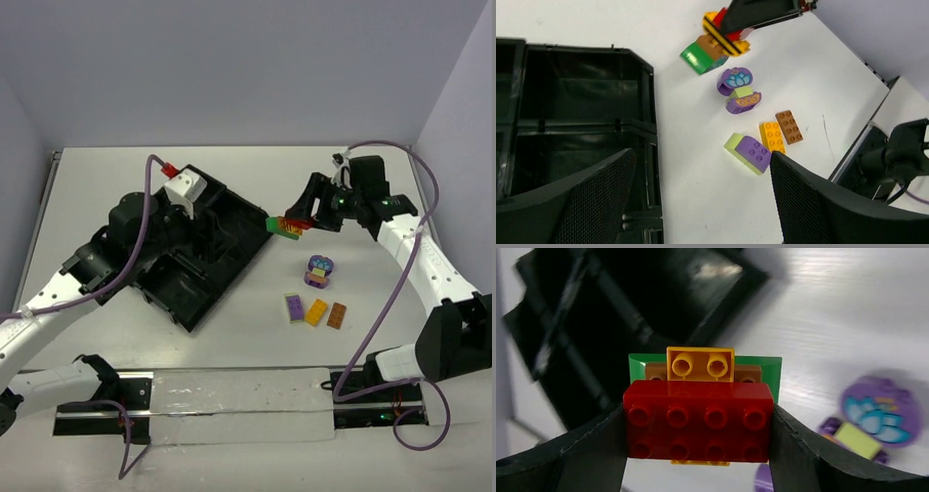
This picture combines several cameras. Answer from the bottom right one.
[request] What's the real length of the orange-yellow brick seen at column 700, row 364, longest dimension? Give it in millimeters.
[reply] Roughly 32mm
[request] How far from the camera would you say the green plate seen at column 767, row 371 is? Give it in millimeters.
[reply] Roughly 173mm
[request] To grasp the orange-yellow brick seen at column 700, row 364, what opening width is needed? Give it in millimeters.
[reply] Roughly 16mm
